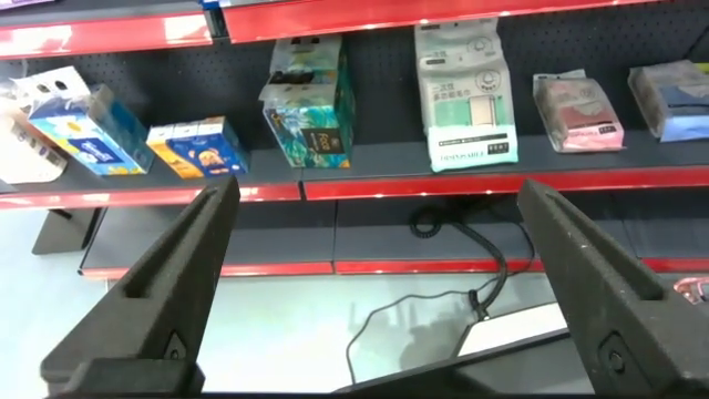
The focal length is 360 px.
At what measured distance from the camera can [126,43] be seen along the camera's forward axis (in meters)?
0.464

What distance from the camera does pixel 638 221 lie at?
3.499ft

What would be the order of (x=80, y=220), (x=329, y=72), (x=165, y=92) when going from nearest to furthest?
(x=329, y=72) < (x=165, y=92) < (x=80, y=220)

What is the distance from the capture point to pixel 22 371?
4.039 feet

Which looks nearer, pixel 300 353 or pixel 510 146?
pixel 510 146

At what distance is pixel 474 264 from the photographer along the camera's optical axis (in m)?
1.043

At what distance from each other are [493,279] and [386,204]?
405 mm

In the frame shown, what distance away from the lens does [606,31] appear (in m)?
0.773

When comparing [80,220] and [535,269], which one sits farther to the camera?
[80,220]

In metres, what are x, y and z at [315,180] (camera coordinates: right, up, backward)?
(-0.089, 0.055, -0.765)

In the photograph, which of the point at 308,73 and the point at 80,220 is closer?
the point at 308,73

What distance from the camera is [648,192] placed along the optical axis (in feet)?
3.600

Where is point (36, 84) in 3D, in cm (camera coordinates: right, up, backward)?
(-63.6, 24.0, -69.8)

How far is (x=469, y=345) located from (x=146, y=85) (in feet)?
3.370

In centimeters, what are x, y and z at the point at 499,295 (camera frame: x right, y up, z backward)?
(43.9, -27.7, -111.6)

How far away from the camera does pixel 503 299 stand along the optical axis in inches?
43.73

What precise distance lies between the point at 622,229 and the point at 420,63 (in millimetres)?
818

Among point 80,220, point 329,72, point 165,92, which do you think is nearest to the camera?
point 329,72

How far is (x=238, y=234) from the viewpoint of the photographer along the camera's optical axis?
114.3 cm

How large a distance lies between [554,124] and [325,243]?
26.38 inches

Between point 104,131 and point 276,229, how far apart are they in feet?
1.764

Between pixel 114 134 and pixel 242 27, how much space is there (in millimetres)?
469

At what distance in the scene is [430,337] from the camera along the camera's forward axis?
3.567 ft
